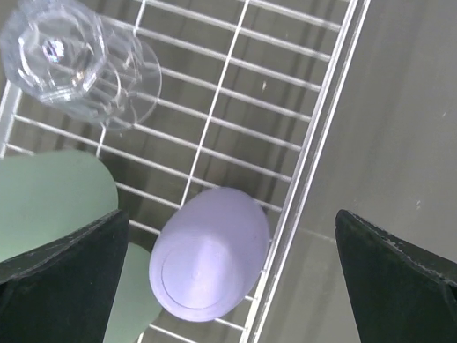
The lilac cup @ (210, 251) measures 61 millimeters across.
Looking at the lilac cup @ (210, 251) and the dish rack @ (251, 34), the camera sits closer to the lilac cup.
